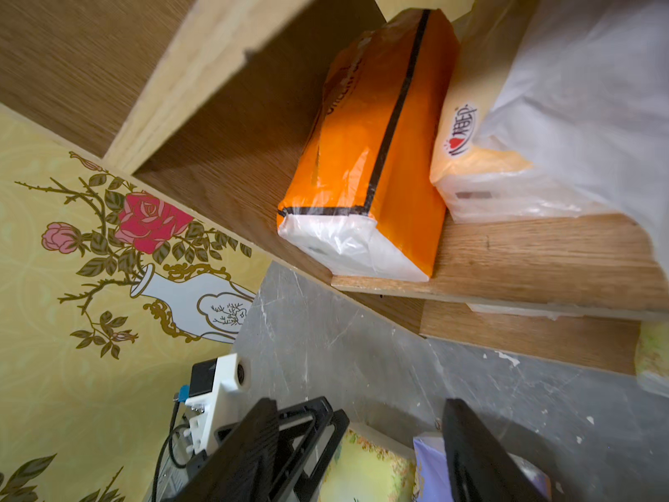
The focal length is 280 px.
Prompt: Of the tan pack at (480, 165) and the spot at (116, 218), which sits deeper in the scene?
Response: The spot at (116, 218).

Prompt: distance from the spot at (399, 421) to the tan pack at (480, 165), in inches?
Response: 11.5 inches.

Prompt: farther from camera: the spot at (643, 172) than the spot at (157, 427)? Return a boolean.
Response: False

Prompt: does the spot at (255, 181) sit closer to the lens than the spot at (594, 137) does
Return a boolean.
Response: False

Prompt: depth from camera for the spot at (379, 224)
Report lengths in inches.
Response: 5.1 inches.

